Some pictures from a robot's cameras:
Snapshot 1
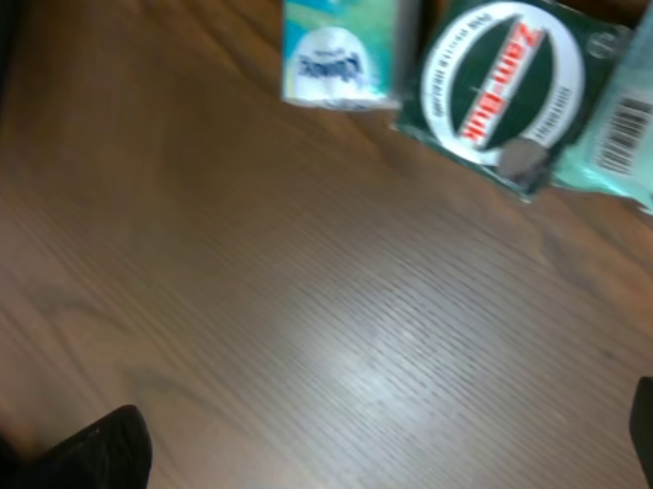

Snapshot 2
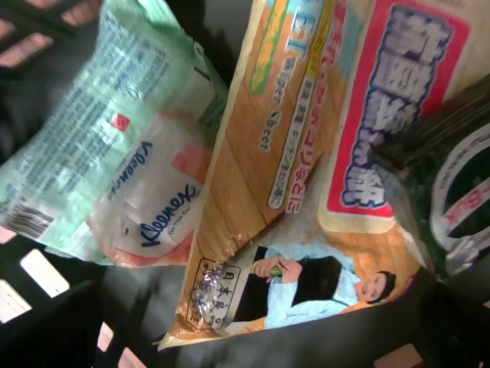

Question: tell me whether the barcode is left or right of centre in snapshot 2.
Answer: Left.

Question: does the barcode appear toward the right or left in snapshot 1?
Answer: Right.

